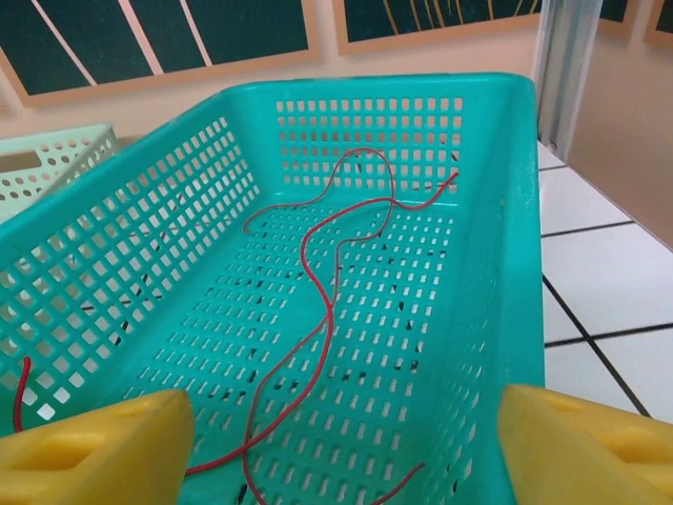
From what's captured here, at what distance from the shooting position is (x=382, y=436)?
0.205 m

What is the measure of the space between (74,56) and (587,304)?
1.707 ft

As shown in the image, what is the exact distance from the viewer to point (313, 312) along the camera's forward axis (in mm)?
279

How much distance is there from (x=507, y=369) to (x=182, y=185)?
0.895 feet

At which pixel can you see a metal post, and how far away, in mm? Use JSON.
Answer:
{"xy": [563, 63], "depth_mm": 448}

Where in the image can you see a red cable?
(328, 316)

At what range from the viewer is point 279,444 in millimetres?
209

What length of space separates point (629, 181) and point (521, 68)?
18.4 centimetres

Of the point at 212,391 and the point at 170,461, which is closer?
the point at 170,461

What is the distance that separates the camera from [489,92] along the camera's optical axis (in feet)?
0.973

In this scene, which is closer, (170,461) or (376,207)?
(170,461)

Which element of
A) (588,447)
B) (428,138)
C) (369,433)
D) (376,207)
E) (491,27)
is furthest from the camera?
(491,27)

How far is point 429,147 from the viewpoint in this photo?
34.0 cm

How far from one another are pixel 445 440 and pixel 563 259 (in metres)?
0.196

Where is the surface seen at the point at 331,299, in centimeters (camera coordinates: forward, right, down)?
(28.8, -0.3, 2.9)

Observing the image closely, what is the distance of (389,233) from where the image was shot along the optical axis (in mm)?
340

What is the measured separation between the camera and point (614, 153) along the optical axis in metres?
0.401

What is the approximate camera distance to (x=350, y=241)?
338 mm

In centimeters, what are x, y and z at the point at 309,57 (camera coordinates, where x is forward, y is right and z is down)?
(44.6, -2.9, -21.5)

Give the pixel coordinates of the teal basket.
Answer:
[494,209]
